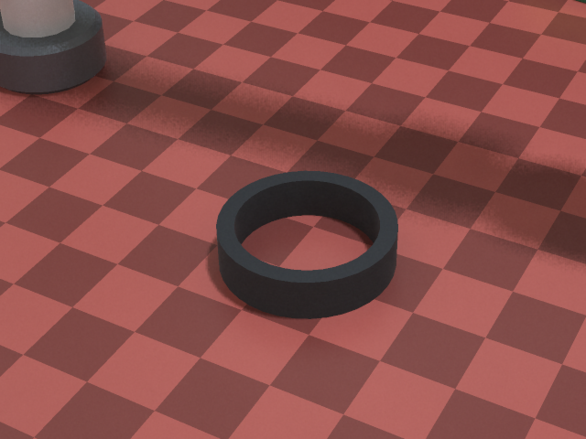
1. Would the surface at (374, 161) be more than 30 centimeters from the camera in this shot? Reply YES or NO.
YES.
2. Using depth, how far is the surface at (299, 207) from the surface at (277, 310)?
8.3 centimeters.
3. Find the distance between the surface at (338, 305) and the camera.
55.0 centimeters.
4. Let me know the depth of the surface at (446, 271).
57.9 centimeters.
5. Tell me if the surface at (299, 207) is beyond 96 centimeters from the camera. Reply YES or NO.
NO.
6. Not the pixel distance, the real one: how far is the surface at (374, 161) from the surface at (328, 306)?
14.0 centimeters.
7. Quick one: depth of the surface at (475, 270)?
57.9 centimeters.
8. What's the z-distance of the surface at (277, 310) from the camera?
55.2 centimeters.
